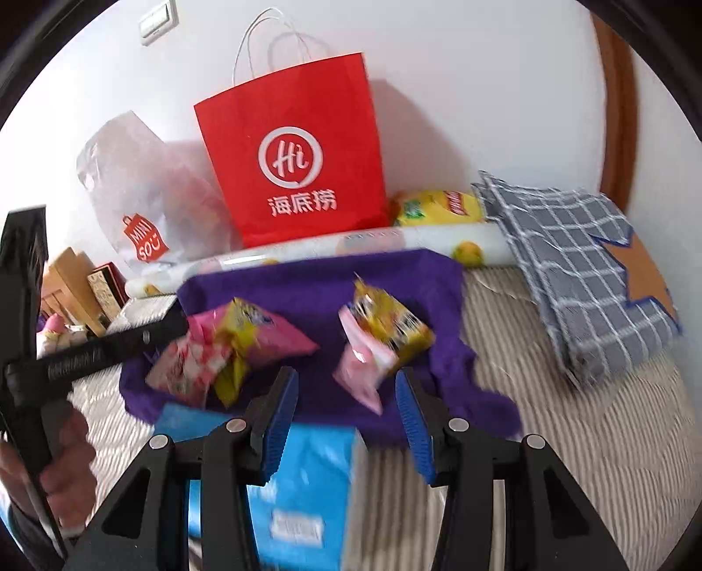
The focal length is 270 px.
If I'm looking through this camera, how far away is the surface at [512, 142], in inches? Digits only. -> 13
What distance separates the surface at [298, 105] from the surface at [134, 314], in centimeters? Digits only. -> 43
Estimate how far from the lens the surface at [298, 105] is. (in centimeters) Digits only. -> 24
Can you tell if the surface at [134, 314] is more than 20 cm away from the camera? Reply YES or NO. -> YES
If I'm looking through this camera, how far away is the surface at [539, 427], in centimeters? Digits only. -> 16
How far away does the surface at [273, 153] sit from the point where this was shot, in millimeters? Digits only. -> 292
